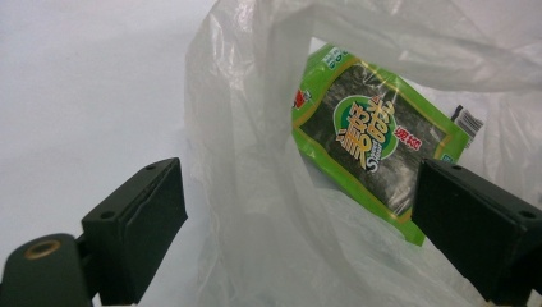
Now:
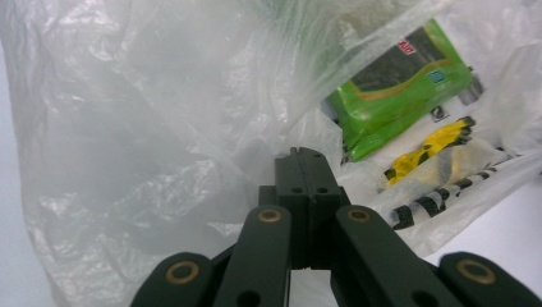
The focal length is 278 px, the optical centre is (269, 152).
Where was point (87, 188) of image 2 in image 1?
out of view
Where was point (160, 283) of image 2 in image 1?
on the gripper
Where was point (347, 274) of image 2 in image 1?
on the gripper
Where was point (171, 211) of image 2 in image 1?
out of view
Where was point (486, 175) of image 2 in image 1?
hidden
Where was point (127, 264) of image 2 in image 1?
out of view
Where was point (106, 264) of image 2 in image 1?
out of view
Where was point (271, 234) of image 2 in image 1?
on the gripper
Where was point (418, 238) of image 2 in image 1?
out of view
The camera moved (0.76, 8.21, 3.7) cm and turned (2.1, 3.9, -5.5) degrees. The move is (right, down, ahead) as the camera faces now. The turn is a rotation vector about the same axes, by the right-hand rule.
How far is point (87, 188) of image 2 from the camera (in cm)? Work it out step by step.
Match in image 1: out of view, so can't triangulate
Depth by eye ≈ 9.3 cm
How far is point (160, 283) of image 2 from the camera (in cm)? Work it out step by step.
Match in image 1: it moves with the camera, so can't triangulate
Depth by eye ≈ 5.1 cm
